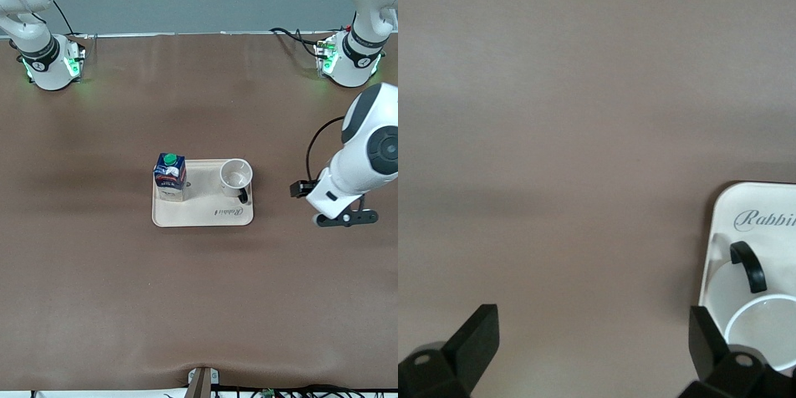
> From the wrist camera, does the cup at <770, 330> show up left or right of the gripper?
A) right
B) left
A) right
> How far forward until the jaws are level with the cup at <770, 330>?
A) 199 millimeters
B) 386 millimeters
A) 199 millimeters
